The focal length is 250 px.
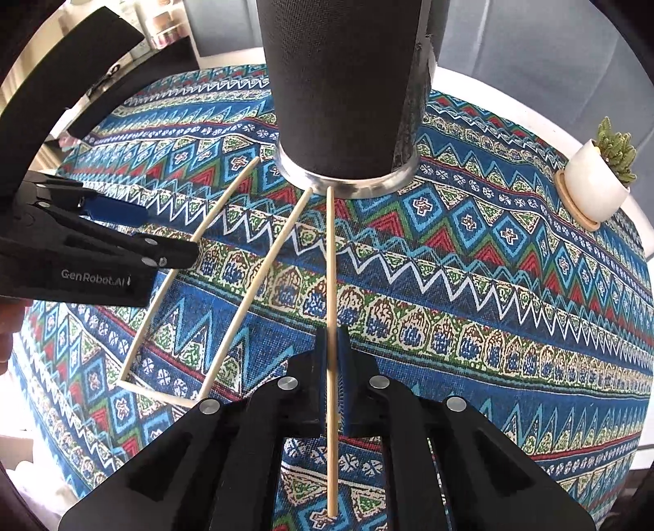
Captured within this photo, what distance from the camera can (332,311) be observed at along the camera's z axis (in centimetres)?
12.2

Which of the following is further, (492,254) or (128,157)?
(128,157)

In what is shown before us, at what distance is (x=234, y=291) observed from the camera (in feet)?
0.461

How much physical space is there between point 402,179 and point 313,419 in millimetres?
161

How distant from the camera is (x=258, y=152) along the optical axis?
7.41 inches

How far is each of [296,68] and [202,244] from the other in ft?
0.405

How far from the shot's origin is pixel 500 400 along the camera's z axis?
0.354ft

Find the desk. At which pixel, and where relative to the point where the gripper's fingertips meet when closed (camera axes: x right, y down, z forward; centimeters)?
(511,286), offset (12.2, -2.7, 0.6)

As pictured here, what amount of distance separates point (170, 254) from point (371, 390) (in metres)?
0.127

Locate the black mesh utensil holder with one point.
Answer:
(343, 82)

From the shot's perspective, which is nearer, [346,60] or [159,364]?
[346,60]

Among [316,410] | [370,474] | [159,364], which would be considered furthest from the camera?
[159,364]

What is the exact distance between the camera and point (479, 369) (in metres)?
0.117

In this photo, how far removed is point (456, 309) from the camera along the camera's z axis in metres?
0.132

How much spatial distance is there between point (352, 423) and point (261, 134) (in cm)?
22.6

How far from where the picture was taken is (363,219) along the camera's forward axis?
158 mm

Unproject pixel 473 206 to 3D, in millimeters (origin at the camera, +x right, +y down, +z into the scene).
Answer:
(111, -49, 162)

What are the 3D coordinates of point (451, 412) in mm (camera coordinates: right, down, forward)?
(38, 43, 61)

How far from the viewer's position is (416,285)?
5.46 inches
